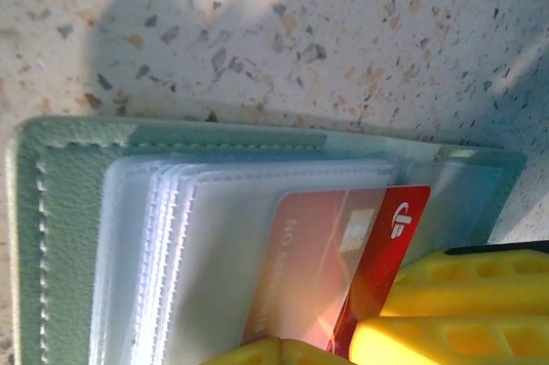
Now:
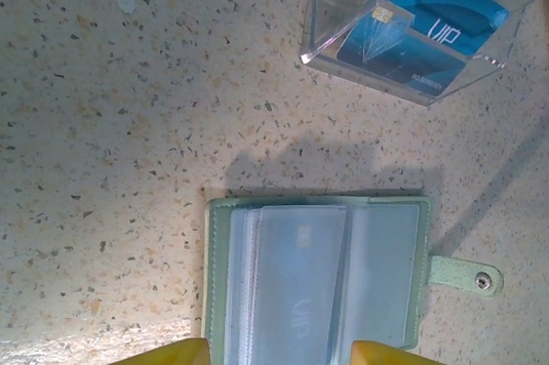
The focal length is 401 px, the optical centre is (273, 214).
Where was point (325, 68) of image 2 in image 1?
out of view
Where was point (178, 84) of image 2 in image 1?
out of view
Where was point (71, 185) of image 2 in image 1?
out of view
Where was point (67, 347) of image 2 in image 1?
out of view
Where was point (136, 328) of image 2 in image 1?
out of view
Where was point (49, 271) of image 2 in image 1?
out of view
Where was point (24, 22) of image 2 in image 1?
out of view
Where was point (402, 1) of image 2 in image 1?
out of view
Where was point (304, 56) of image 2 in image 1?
out of view
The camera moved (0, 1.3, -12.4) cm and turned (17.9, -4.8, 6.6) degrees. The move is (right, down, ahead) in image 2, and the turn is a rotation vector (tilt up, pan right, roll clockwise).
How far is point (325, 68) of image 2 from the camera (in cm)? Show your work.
In image 1: out of view, so can't triangulate
Depth ≈ 20.2 cm
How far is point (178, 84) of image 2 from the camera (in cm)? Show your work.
In image 1: out of view, so can't triangulate
Depth ≈ 16.6 cm
